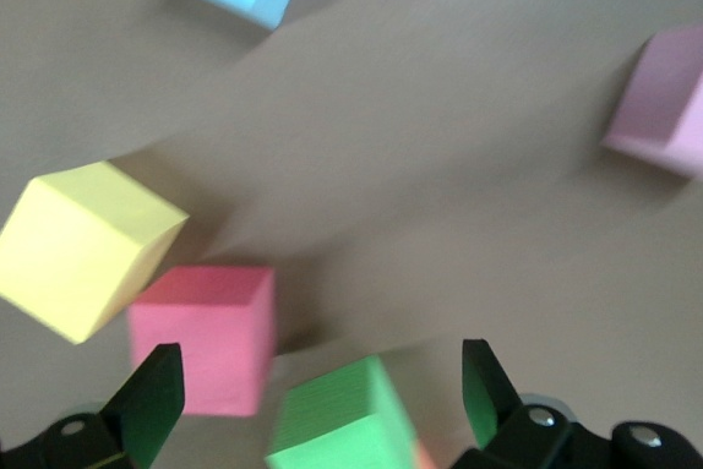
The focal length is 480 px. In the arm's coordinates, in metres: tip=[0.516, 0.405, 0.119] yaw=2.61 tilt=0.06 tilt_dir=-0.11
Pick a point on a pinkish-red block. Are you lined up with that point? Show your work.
Pinkish-red block: at (217, 310)
Going straight down, the gripper lands at: (345, 248)
Offset right in the picture ≈ -0.057 m
Offset up in the picture ≈ -0.013 m
Picture right, in the arm's axes = (cos(yaw), sin(yaw)) = (cos(2.61), sin(2.61)) = (-0.862, 0.507)
Picture up, in the arm's axes = (-sin(yaw), cos(yaw)) = (-0.507, -0.862)
Move = offset right × picture right + offset up × picture up = -0.057 × (-0.862, 0.507) + (-0.013) × (-0.507, -0.862) = (0.056, -0.018) m
Goal = tip + move = (0.516, 0.405) + (0.056, -0.018) = (0.572, 0.387) m
Distance to move = √(0.056² + (-0.018)²) = 0.059 m
Lined up (within 0.02 m)? 0.059 ≥ 0.02, so no
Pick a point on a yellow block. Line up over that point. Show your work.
Yellow block: at (83, 241)
Going straight down, the gripper lands at: (345, 248)
Offset right in the picture ≈ -0.118 m
Offset up in the picture ≈ 0.022 m
Picture right, in the arm's axes = (cos(yaw), sin(yaw)) = (cos(2.61), sin(2.61)) = (-0.862, 0.507)
Picture up, in the arm's axes = (-sin(yaw), cos(yaw)) = (-0.507, -0.862)
Move = offset right × picture right + offset up × picture up = -0.118 × (-0.862, 0.507) + 0.022 × (-0.507, -0.862) = (0.091, -0.079) m
Goal = tip + move = (0.516, 0.405) + (0.091, -0.079) = (0.607, 0.326) m
Distance to move = √(0.091² + (-0.079)²) = 0.121 m
Lined up before moving (within 0.02 m)? 0.121 ≥ 0.02, so no
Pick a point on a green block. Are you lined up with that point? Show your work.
Green block: at (344, 419)
Going straight down, the gripper lands at: (345, 248)
Offset right in the picture ≈ 0.002 m
Offset up in the picture ≈ -0.073 m
Picture right, in the arm's axes = (cos(yaw), sin(yaw)) = (cos(2.61), sin(2.61)) = (-0.862, 0.507)
Picture up, in the arm's axes = (-sin(yaw), cos(yaw)) = (-0.507, -0.862)
Move = offset right × picture right + offset up × picture up = 0.002 × (-0.862, 0.507) + (-0.073) × (-0.507, -0.862) = (0.035, 0.064) m
Goal = tip + move = (0.516, 0.405) + (0.035, 0.064) = (0.551, 0.469) m
Distance to move = √(0.035² + 0.064²) = 0.073 m
Lined up (within 0.02 m)? 0.073 ≥ 0.02, so no
